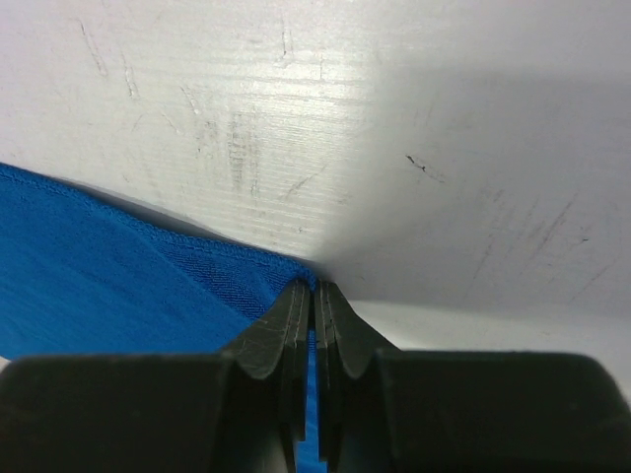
Q1. Point (217, 342) is further than point (157, 446) by how much?
Options: 85 millimeters | 616 millimeters | 165 millimeters | 318 millimeters
A1. 165 millimeters

Q2. Let me check the distance from point (157, 446) to point (419, 23).
Options: 165 millimeters | 82 millimeters | 334 millimeters
A2. 82 millimeters

Q3. Give me the range from the camera to point (305, 79).
Options: 92 millimeters | 191 millimeters | 397 millimeters
A3. 92 millimeters

